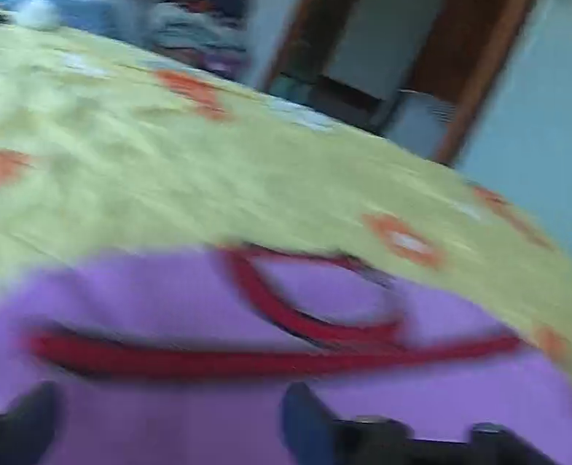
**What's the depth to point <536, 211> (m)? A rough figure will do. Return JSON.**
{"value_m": 1.34}

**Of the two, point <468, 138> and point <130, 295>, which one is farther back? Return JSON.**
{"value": "point <468, 138>"}

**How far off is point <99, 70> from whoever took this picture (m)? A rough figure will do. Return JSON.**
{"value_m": 0.61}

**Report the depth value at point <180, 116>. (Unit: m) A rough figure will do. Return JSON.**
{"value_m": 0.59}

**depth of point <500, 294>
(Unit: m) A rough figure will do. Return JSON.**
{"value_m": 0.61}

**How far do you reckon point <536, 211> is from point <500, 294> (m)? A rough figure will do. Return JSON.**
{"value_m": 0.85}

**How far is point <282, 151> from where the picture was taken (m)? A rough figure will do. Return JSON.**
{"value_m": 0.65}

